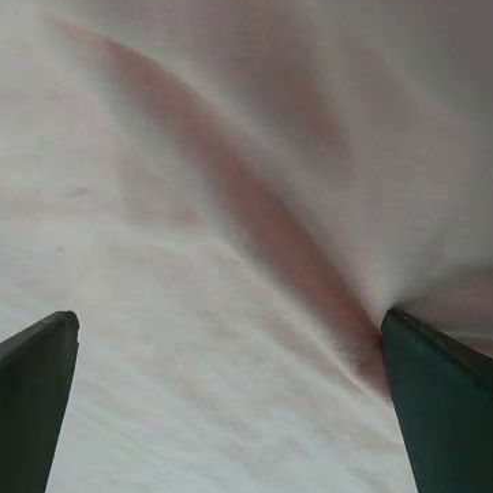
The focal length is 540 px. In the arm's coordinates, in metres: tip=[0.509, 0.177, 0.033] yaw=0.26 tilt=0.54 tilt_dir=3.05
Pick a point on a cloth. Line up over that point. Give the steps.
Cloth: pixel (227, 138)
Going straight down, the gripper lands at: (261, 276)
Gap right in the image ≈ -0.010 m
Gap up in the image ≈ 0.044 m
Image right, in the arm's axes = (cos(yaw), sin(yaw)) = (cos(0.26), sin(0.26)) = (0.966, 0.257)
Image up, in the arm's axes = (-sin(yaw), cos(yaw)) = (-0.257, 0.966)
Move = gap right × image right + gap up × image up = -0.010 × (0.966, 0.257) + 0.044 × (-0.257, 0.966) = (-0.021, 0.040) m
New position = tip + move = (0.509, 0.177) + (-0.021, 0.040) = (0.488, 0.217) m
Length of the move = √((-0.021)² + 0.040²) = 0.045 m
Lined up already (within 0.02 m)? 0.045 ≥ 0.02, so no
